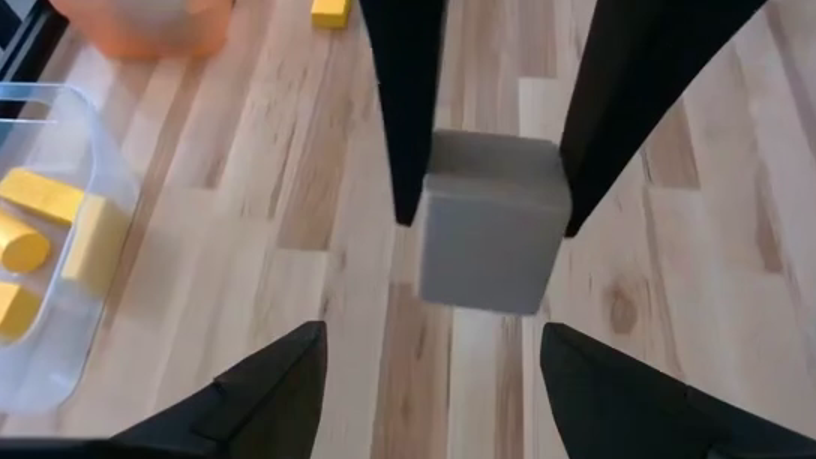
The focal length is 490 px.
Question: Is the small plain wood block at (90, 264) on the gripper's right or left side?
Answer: Confirmed: left.

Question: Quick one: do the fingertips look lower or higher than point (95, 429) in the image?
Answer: The fingertips are higher in the image.

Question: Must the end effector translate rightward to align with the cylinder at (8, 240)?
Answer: no

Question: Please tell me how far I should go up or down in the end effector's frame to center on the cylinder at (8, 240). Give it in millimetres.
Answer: The up/down offset of the cylinder at (8, 240) from the tool axis, in the gripper's frame, is 36 millimetres down.

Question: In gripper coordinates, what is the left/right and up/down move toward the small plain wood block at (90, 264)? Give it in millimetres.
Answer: The gripper should go 206 millimetres left and 50 millimetres down.

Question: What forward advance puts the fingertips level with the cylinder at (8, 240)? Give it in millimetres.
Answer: 194 millimetres in the pointing direction.

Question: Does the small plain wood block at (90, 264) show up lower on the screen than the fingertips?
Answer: No.

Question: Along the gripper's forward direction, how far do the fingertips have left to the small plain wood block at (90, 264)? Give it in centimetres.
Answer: Around 18.8 centimetres forward.

